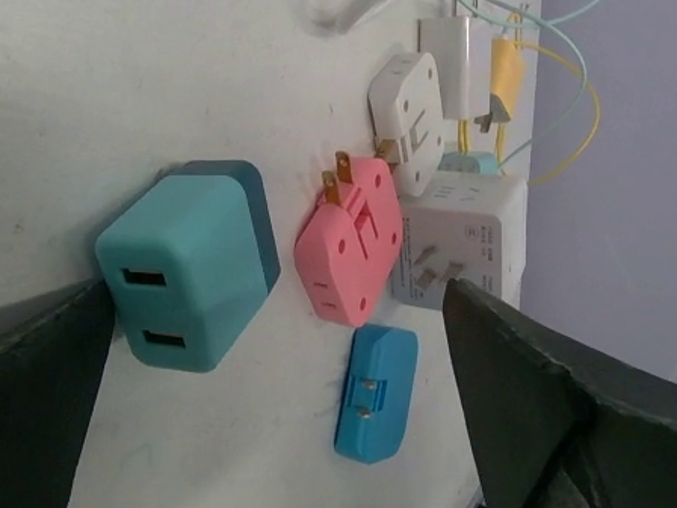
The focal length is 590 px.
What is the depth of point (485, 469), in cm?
11.6
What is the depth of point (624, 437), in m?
0.066
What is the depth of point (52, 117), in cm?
13.6
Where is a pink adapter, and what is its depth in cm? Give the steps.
Position in the image: (348, 247)
Endpoints: (320, 317), (381, 159)
Apparent size = sqrt((381 - 320)^2 + (317 - 159)^2) = 169 px
Physical size ≈ 7.2 cm
Depth = focal length * physical size / apparent size = 590 * 7.2 / 169 = 25.1 cm
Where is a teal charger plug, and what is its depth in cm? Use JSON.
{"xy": [189, 259], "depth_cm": 13.5}
